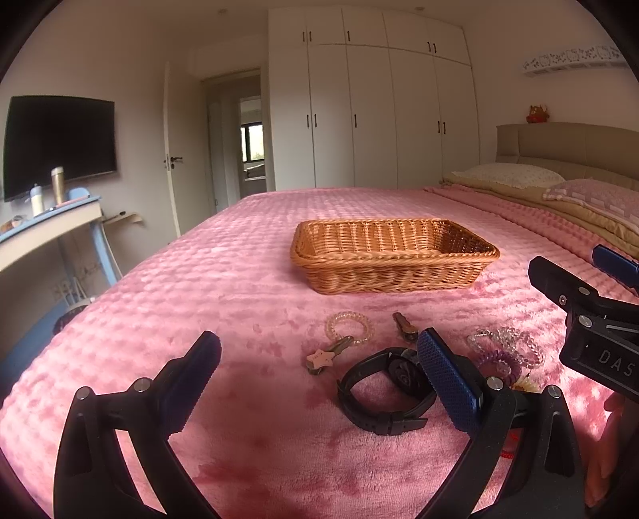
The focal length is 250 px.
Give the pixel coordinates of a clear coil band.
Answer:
[349, 327]

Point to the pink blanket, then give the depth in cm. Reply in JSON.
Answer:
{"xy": [224, 279], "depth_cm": 36.3}

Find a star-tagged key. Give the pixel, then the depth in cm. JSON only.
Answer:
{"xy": [323, 357], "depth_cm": 19.7}

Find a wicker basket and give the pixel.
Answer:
(393, 255)

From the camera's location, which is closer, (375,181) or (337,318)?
(337,318)

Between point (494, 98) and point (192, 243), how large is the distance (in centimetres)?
264.8

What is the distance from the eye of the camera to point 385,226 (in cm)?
43.5

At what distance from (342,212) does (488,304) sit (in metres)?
0.575

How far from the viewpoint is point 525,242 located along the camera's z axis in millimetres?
490

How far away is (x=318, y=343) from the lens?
22.9cm

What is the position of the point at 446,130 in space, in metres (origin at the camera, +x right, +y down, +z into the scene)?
(1.237, -1.306, 1.905)

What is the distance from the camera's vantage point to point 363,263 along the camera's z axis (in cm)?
26.5

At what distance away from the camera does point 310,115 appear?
1877mm

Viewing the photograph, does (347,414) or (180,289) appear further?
(180,289)

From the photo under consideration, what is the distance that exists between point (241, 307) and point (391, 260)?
0.188 meters

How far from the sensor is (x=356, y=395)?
169mm

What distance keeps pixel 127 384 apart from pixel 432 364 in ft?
0.815

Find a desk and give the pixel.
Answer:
[43,227]

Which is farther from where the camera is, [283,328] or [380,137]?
[380,137]

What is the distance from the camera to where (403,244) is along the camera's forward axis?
1.428ft

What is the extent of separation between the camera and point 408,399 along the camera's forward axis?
0.518 ft

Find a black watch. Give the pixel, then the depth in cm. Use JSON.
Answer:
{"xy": [385, 389], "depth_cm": 17.1}

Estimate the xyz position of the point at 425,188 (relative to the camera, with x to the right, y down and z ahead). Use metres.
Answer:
(0.657, -0.471, 1.373)
